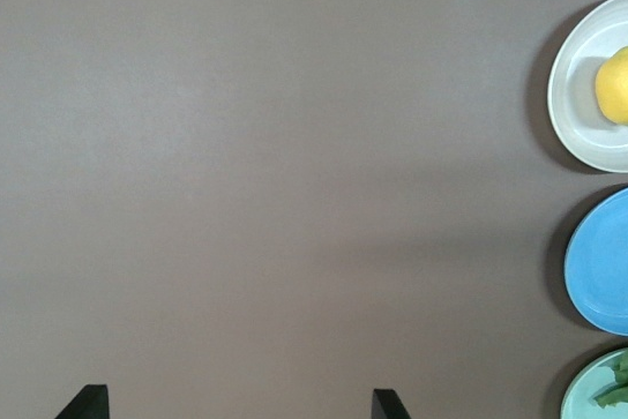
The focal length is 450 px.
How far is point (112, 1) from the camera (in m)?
0.519
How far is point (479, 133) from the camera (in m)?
0.540
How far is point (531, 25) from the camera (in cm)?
51.2
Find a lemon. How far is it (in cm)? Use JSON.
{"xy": [618, 85], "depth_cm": 47.4}
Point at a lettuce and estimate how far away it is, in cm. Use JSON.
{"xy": [618, 390], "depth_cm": 59.0}
